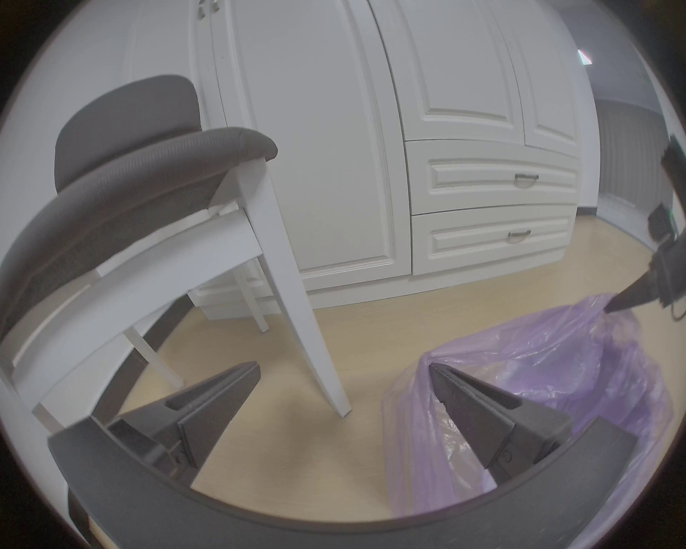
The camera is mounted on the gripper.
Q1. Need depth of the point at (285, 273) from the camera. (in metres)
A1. 0.154

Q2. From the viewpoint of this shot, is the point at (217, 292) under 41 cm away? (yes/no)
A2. No

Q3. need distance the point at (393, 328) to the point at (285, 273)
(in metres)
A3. 0.408

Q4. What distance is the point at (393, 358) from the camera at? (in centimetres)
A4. 40.7

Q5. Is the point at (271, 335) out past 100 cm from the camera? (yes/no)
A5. No

